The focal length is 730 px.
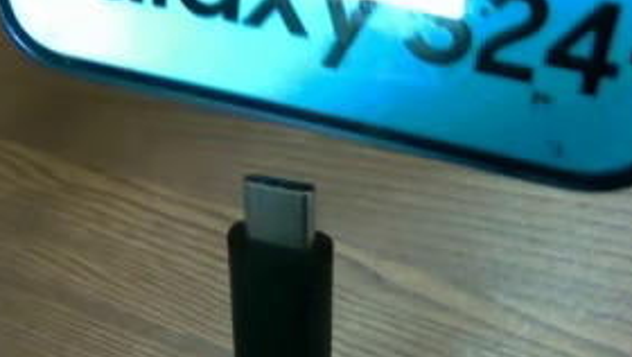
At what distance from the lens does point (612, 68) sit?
0.062 m

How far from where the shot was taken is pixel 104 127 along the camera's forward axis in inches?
16.99

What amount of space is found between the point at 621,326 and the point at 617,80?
1.110 feet

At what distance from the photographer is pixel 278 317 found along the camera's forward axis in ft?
0.280

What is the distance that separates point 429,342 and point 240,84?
32.7 centimetres

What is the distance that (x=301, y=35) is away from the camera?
0.227 feet

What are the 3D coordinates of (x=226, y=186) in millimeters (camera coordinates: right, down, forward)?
(-50, 4, 412)

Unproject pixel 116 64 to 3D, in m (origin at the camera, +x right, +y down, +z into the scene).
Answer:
(-0.021, -0.012, 0.077)

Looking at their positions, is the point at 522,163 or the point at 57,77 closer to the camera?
the point at 522,163

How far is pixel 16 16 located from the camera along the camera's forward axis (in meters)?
0.079

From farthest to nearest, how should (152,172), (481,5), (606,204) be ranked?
(152,172) > (606,204) > (481,5)

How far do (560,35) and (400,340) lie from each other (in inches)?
13.18

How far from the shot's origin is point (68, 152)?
432 mm

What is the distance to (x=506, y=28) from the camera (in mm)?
63

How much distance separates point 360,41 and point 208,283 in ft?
1.147

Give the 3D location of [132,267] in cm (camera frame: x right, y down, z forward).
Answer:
(-10.4, 5.0, 41.3)

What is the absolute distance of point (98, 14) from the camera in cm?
7.5

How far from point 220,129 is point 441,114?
0.359m

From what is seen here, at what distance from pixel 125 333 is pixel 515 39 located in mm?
378

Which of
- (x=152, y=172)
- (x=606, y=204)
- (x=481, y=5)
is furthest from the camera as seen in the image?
(x=152, y=172)

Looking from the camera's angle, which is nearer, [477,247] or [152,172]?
[477,247]

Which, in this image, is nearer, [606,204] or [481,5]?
[481,5]

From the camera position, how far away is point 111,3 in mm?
75
